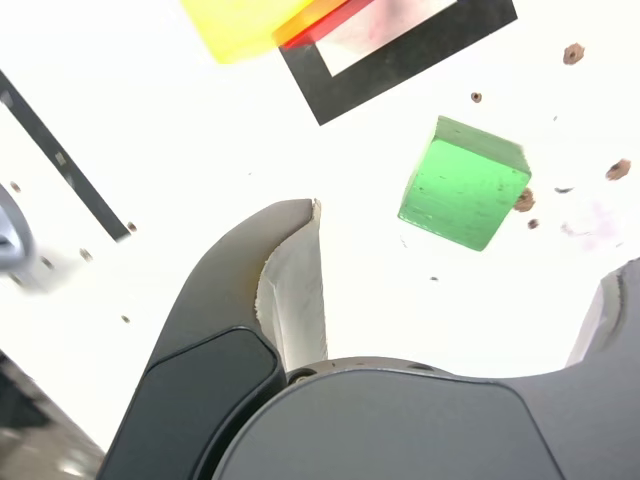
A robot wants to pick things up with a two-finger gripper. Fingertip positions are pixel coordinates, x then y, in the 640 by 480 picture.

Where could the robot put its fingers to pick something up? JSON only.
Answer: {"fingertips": [[396, 149], [523, 199]]}

